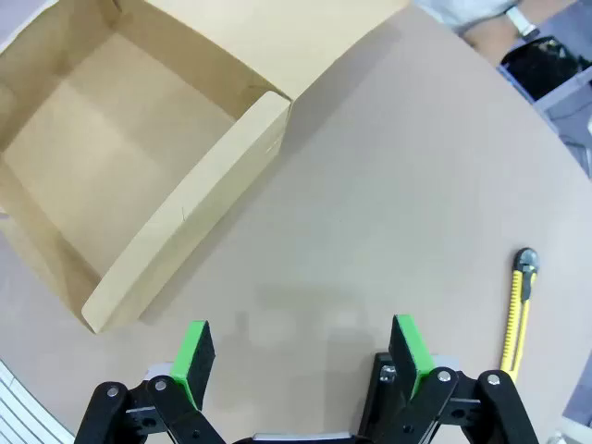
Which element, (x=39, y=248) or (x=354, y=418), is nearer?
(x=39, y=248)

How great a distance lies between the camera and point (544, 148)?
33.0 cm

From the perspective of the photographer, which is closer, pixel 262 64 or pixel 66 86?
pixel 262 64

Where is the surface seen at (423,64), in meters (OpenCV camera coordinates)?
(0.138, -0.180, 0.317)

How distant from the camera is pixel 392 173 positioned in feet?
0.951

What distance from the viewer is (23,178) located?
0.239 metres

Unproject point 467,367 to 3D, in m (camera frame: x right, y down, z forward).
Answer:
(0.165, 0.134, 0.275)

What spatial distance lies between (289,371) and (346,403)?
0.058 metres

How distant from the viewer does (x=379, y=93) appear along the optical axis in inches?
11.86

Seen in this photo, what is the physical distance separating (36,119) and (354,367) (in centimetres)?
38.1

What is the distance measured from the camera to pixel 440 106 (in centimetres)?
31.1

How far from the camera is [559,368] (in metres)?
0.292

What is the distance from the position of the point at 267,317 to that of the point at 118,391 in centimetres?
17.5

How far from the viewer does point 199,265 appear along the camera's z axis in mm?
254

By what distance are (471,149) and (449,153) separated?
0.031m

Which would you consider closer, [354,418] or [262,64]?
[262,64]

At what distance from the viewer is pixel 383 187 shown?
0.940 ft

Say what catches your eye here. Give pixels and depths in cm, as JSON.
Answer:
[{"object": "yellow-and-black utility knife", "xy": [518, 314], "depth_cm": 28.4}]
